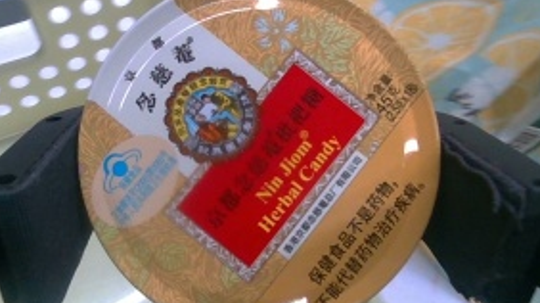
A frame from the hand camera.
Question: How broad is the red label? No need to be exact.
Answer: 13 mm

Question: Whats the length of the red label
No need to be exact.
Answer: 31 mm

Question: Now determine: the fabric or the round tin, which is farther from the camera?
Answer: the fabric

